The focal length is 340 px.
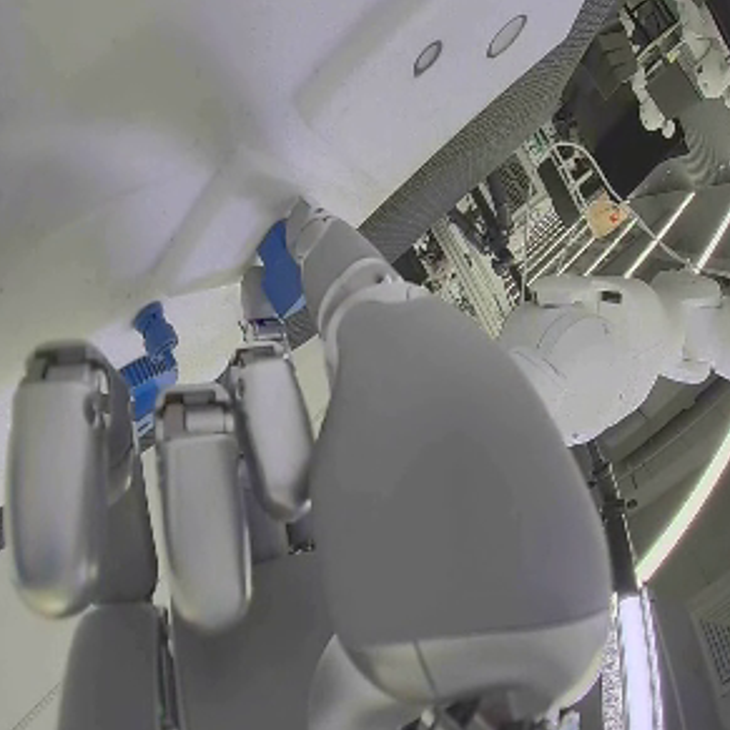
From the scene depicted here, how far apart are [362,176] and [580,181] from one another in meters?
4.70

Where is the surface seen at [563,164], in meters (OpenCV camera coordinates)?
(2.510, -1.981, 3.574)

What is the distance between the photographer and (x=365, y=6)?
0.221ft

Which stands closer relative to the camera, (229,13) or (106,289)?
(229,13)

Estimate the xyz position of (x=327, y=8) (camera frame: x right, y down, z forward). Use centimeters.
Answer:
(-0.8, -6.6, 6.2)

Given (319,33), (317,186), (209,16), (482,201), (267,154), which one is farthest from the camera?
(482,201)

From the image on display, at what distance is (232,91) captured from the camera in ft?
0.21

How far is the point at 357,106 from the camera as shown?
0.341 ft

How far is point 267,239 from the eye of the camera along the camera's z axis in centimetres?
13.6

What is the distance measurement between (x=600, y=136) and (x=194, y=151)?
3.91m

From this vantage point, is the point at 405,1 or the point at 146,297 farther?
the point at 146,297

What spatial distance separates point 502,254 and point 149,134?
783mm

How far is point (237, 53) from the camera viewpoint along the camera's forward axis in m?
0.06

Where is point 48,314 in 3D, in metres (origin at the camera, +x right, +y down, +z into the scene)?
(-0.088, -0.010, 0.069)

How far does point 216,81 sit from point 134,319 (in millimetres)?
89

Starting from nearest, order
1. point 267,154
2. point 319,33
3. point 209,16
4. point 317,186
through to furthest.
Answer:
point 209,16 → point 319,33 → point 267,154 → point 317,186

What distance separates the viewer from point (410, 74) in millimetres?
105

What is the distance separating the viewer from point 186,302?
0.456 feet

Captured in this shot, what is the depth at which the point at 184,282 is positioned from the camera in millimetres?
123

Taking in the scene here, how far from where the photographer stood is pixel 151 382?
150mm

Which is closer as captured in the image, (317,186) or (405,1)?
(405,1)

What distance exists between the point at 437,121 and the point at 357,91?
8.9 cm
